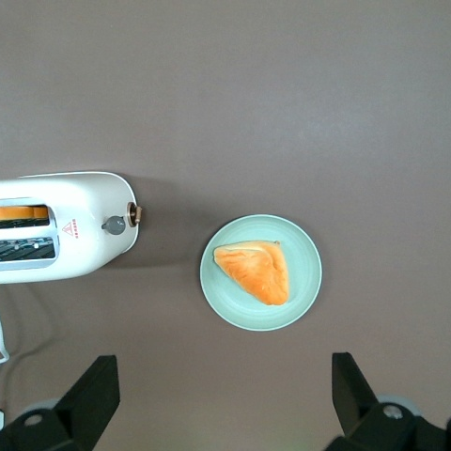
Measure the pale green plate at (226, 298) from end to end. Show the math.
Physical span ~ 20.2 cm
Edge pixels: (200, 272), (321, 272)
Span in the image = 321 - 200 = 121 px
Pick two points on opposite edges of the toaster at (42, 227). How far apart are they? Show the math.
Physical span ~ 13.3 cm
Edge pixels: (38, 175), (46, 280)
Span in the image = sqrt((46 - 38)**2 + (280 - 175)**2) = 105 px
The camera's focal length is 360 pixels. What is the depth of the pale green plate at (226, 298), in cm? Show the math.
Distance from the camera = focal length * physical span / span in the image = 360 * 20.2 / 121 = 60.1 cm
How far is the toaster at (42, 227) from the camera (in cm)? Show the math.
Distance from the camera = focal length * physical span / span in the image = 360 * 13.3 / 105 = 45.6 cm
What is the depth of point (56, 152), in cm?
58.5
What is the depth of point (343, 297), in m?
0.628
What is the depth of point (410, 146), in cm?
58.4
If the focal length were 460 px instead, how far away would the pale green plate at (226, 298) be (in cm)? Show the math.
Distance from the camera = focal length * physical span / span in the image = 460 * 20.2 / 121 = 76.8 cm
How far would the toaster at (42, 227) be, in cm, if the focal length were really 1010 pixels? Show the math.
Distance from the camera = focal length * physical span / span in the image = 1010 * 13.3 / 105 = 127.9 cm
